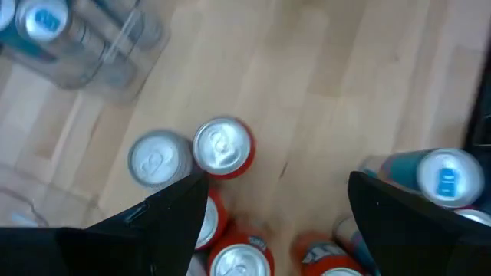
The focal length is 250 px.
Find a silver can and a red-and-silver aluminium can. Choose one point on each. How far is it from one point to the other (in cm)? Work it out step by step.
Silver can: pixel (239, 260), depth ≈ 22.1 cm
Red-and-silver aluminium can: pixel (224, 144), depth ≈ 23.7 cm
Offset in the image plane ≈ 10.4 cm
Depth offset = 23.7 - 22.1 = 1.6 cm
Straight-line distance = √(offset in the image plane² + depth offset²) = √(10.4² + 1.6²) = 10.5 cm
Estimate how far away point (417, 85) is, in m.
0.360
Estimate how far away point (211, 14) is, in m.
0.382
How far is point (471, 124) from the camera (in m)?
0.351
